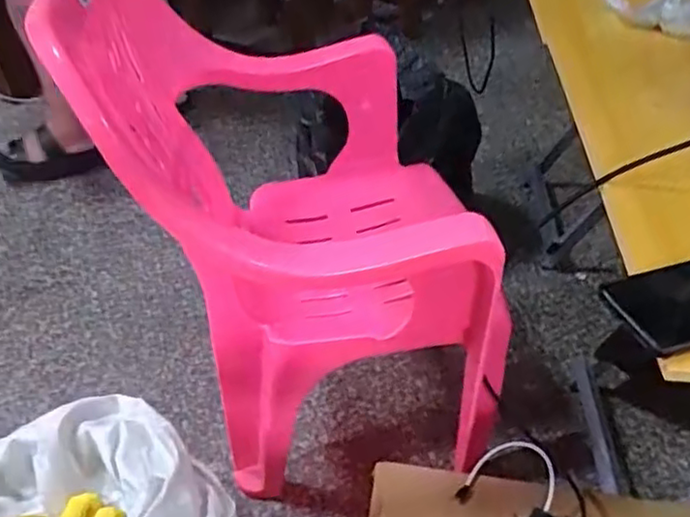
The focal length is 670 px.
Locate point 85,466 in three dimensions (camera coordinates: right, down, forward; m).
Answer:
(-0.294, 0.235, 0.731)

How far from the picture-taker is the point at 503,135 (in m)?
1.871

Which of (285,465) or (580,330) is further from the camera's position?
(580,330)

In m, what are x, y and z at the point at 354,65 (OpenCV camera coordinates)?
(0.014, -0.291, 1.024)

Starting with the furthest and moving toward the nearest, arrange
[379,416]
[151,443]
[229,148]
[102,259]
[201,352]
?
[229,148]
[102,259]
[201,352]
[379,416]
[151,443]

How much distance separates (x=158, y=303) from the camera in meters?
1.292

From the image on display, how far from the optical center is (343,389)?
1.118 meters

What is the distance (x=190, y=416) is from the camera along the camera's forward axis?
1094mm

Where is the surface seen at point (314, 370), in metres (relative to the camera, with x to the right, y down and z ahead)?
(-0.039, 0.141, 0.826)

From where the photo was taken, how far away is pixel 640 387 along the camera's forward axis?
1.113 metres

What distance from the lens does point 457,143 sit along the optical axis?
1.305 meters

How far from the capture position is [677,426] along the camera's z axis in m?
1.074

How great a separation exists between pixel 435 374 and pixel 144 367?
51.6cm

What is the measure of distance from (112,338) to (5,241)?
44.6 centimetres

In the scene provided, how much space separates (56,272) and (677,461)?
46.64 inches

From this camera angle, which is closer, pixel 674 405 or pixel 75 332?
pixel 674 405

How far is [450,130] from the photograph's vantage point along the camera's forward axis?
127.5 cm

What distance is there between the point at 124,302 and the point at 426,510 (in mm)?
781

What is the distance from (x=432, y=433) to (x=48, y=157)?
3.740 feet

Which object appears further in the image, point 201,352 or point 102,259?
point 102,259

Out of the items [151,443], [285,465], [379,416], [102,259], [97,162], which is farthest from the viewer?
[97,162]

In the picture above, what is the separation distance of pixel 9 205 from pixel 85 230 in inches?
9.89

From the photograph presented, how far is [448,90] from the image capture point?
1.223m
